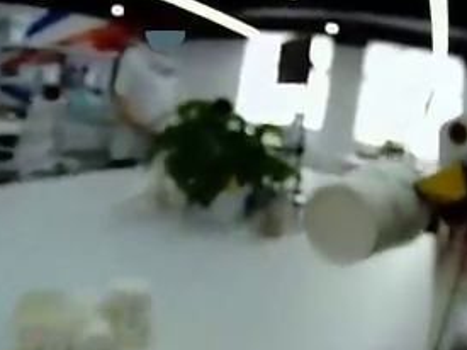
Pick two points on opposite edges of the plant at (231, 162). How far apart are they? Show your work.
Physical size ~ 30.3 cm
Opposite edges: (190, 101), (254, 197)
Size in pixels = sqrt((254 - 190)**2 + (197 - 101)**2) = 115 px
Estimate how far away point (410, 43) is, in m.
4.070
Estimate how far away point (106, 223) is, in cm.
85.4
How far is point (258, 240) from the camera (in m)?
0.865
